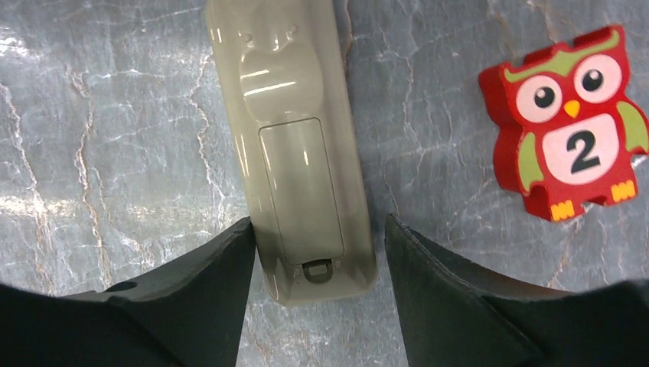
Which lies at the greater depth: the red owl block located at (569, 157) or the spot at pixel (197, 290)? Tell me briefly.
Probably the red owl block located at (569, 157).
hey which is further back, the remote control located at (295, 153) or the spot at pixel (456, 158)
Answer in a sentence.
The spot at pixel (456, 158) is the more distant one.
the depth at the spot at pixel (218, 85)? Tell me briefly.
Maybe 0.144 m.
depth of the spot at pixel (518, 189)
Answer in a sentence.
The camera is 0.138 m from the spot at pixel (518, 189).
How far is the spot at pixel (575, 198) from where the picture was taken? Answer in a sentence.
I'd say 0.134 m.
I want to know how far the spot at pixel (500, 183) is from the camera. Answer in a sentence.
That's 0.150 m.
